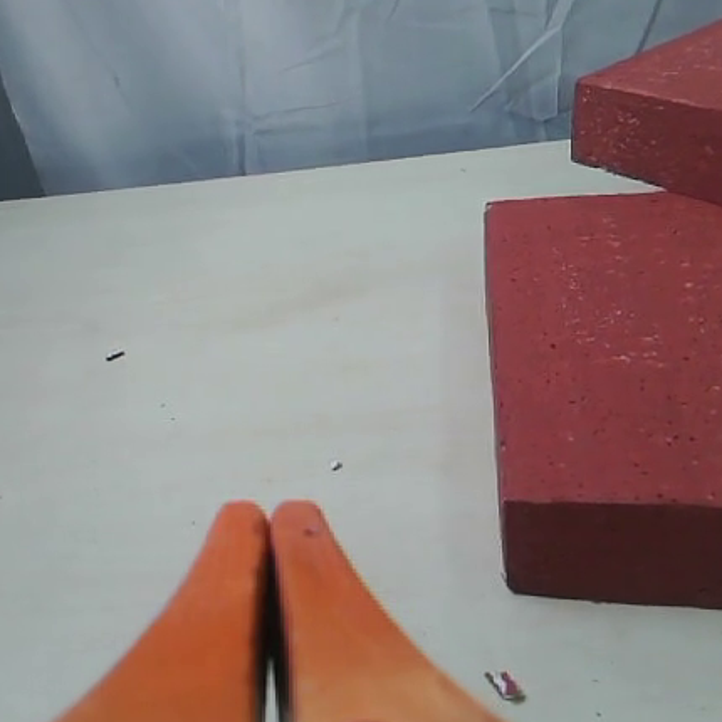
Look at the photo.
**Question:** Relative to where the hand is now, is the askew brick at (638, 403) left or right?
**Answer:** right

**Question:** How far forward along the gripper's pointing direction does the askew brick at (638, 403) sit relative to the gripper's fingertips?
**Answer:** 19.1cm

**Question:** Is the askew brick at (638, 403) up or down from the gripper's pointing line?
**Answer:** down

